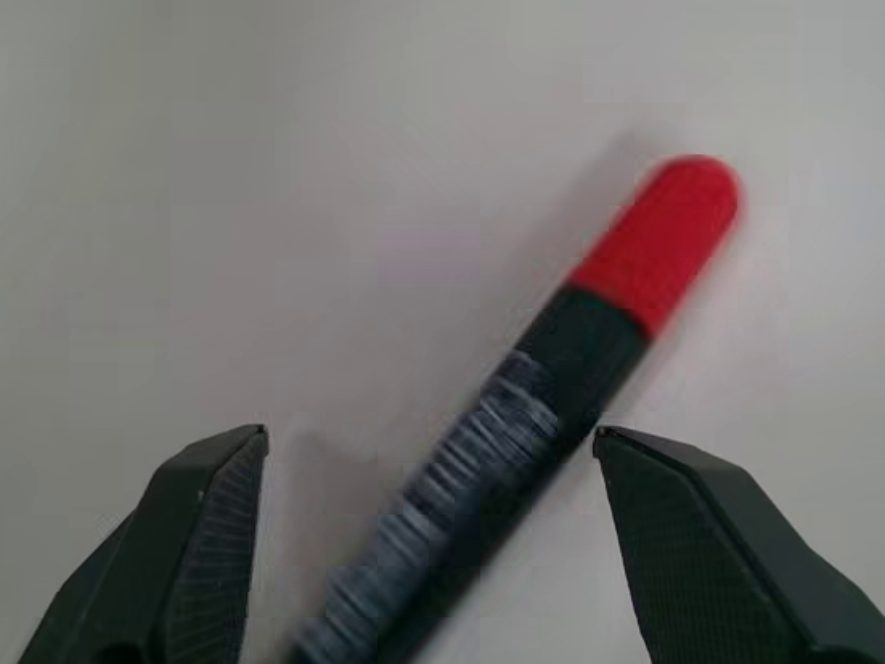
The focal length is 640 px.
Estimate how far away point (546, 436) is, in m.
0.10
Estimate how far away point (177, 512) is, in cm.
7.0
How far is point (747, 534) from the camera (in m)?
0.07
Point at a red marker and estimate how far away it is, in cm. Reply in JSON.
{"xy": [543, 401], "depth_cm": 9.8}
